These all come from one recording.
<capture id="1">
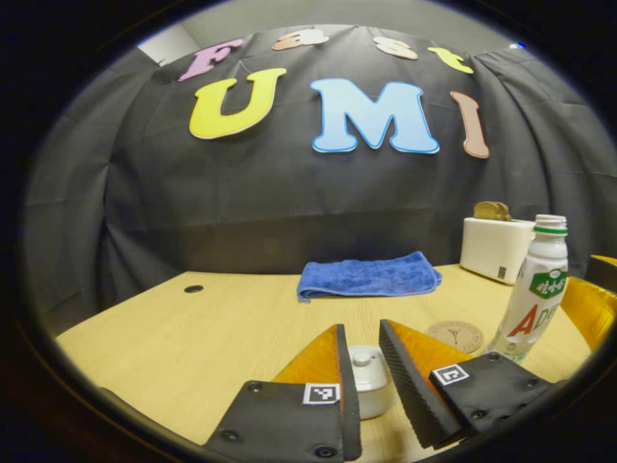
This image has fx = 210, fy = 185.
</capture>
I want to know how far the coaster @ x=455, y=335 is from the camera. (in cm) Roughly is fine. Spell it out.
Twenty centimetres
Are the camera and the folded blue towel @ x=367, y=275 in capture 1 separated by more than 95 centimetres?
No
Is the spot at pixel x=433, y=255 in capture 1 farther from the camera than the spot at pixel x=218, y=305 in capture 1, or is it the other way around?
The spot at pixel x=433, y=255 in capture 1
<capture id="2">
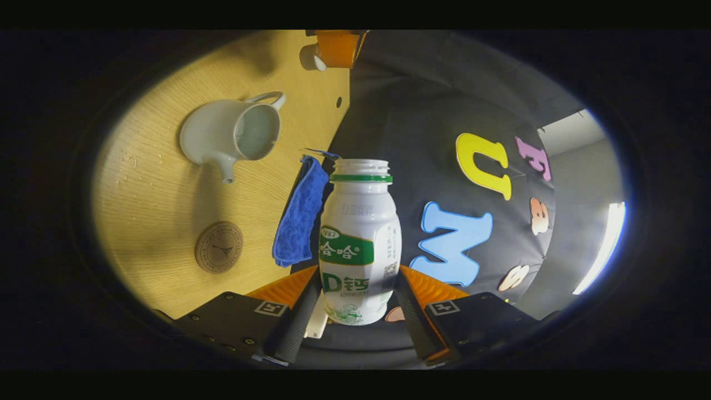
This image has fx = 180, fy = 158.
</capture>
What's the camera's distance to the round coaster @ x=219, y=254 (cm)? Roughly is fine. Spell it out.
Seventeen centimetres
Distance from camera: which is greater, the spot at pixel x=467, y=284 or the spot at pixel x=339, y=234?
The spot at pixel x=467, y=284
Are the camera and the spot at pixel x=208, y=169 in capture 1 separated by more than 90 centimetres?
No
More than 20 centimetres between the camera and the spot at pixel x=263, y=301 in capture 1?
Yes
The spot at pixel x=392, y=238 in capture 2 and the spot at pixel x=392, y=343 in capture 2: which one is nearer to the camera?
The spot at pixel x=392, y=238 in capture 2
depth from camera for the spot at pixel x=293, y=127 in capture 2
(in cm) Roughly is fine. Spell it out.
Twenty-seven centimetres
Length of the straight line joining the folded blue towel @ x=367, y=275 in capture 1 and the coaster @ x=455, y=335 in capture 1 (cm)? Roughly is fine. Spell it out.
Twenty-nine centimetres
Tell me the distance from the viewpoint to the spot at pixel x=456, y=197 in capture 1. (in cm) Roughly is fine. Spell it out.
Fifty-two centimetres
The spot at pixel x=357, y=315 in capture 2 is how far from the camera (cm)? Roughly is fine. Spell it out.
Twelve centimetres
